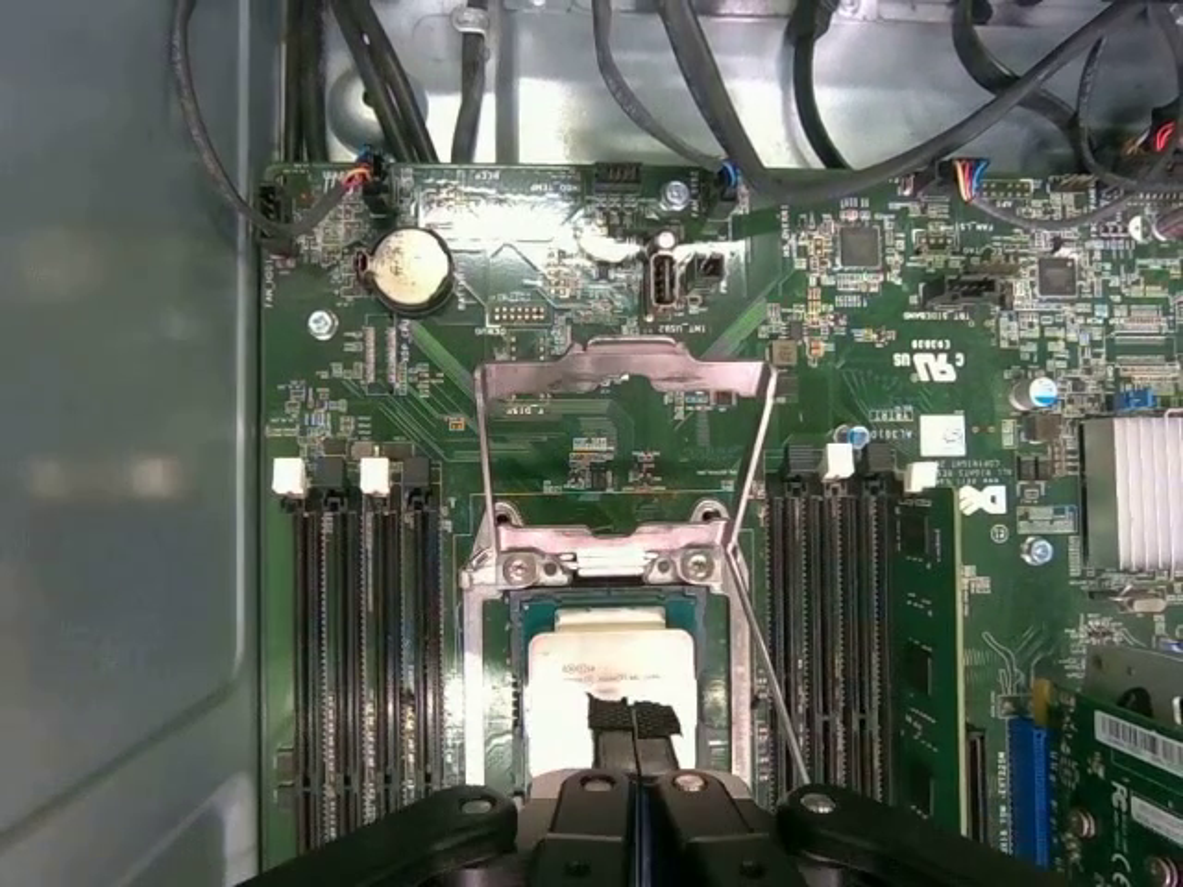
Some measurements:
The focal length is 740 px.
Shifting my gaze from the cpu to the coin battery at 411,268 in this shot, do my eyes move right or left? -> left
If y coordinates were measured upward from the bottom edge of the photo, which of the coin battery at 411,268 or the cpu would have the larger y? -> the coin battery
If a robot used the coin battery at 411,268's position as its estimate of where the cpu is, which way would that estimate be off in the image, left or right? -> left
